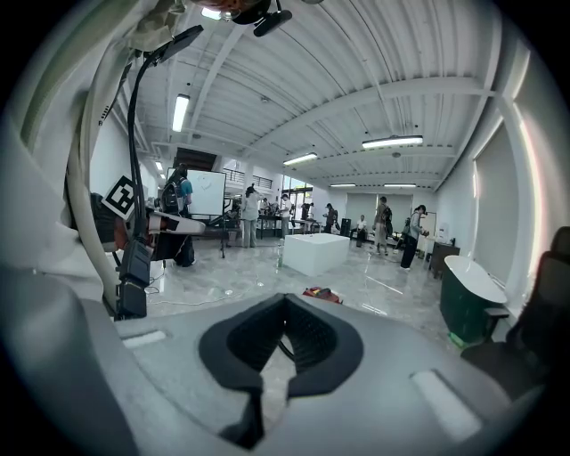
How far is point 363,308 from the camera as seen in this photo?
129.1cm

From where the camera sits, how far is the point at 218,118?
2.22 meters

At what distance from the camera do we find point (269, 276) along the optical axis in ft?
6.54

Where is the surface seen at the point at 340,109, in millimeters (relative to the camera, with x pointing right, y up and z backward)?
(838, 1835, -1640)

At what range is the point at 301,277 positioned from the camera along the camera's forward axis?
6.816 ft

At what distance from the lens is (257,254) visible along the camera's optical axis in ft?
9.96

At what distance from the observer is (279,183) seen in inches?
228.28

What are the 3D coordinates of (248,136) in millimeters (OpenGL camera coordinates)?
(-1016, 2359, -3080)

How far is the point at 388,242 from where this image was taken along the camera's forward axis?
565.3cm

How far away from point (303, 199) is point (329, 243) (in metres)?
3.66

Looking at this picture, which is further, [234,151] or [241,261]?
[234,151]

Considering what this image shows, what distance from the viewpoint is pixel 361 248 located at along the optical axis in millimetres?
4635

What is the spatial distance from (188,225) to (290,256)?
7.561 ft

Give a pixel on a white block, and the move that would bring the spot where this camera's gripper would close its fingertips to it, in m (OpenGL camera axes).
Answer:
[316,251], offset (0.465, -0.349, -1.959)

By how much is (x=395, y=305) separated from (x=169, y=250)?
7.143 ft

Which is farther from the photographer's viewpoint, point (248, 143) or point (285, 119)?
point (248, 143)

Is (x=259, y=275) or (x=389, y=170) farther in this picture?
(x=389, y=170)

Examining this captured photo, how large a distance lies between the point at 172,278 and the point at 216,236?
2540 millimetres
